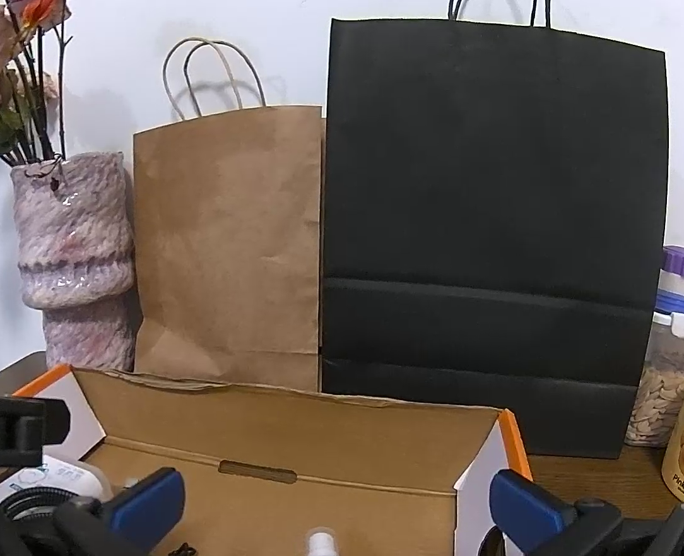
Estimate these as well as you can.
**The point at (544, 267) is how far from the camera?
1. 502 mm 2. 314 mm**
2

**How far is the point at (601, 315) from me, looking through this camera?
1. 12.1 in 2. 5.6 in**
1

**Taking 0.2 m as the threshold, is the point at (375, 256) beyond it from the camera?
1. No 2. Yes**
2

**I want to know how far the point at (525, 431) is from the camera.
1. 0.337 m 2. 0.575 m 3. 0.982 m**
1

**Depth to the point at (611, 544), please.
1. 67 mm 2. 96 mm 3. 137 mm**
1

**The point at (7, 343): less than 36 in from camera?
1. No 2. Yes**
2

